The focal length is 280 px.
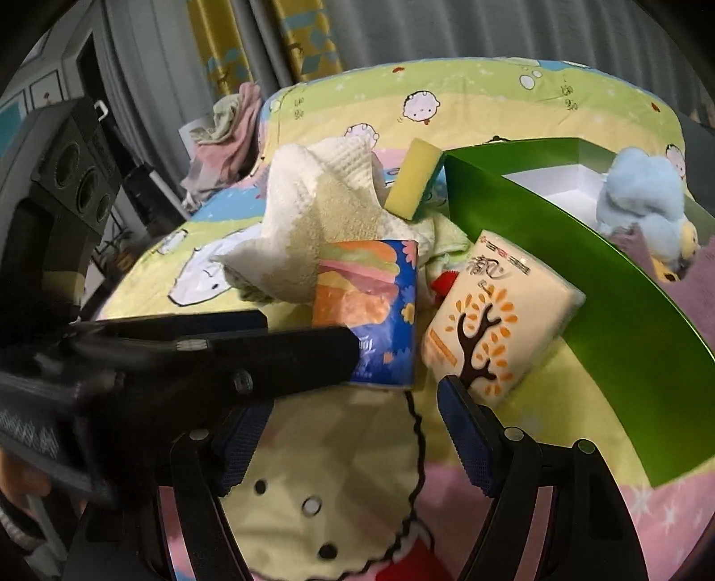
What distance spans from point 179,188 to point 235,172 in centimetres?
105.4

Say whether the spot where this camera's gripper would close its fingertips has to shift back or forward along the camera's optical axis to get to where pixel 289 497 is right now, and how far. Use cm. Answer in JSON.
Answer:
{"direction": "back", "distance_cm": 2.2}

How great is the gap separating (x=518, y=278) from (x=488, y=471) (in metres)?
0.071

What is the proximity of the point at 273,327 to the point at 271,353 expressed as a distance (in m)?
0.140

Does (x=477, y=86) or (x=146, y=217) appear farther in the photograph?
(x=146, y=217)

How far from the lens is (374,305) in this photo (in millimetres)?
127

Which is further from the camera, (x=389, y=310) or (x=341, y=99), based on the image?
(x=341, y=99)

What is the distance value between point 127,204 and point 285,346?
2.510 m

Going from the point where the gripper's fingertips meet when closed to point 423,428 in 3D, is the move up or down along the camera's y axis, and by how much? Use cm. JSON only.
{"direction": "down", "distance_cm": 2.3}

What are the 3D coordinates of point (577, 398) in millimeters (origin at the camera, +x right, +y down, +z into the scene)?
(116, 48, 103)

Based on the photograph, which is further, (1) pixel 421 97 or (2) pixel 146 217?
(2) pixel 146 217

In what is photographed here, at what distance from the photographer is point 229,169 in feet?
1.860

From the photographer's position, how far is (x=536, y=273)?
0.287 ft

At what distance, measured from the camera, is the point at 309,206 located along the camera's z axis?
0.566 feet

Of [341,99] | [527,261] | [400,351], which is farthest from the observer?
[341,99]

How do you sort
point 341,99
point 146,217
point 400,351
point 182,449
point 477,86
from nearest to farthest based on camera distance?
point 182,449 < point 400,351 < point 477,86 < point 341,99 < point 146,217

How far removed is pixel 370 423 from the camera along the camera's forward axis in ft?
0.426

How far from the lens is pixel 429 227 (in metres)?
0.201

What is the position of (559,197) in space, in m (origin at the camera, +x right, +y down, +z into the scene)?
(0.230, -0.123, 0.229)

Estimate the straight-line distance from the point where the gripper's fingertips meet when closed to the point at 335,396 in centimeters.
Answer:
2.4

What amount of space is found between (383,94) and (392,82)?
34 mm

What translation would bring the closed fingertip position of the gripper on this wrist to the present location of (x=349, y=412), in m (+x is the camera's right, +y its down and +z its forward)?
(-0.004, 0.019, 0.008)

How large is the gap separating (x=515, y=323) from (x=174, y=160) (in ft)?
5.532

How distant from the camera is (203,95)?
823 mm

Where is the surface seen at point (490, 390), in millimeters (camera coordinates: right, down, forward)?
(57, 35, 103)

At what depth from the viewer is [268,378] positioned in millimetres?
64

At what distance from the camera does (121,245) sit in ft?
5.127
